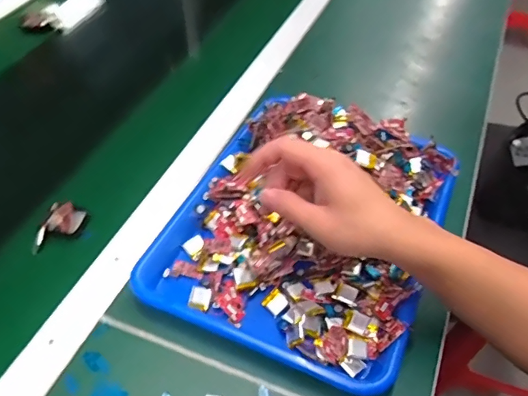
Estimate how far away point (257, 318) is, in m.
0.458
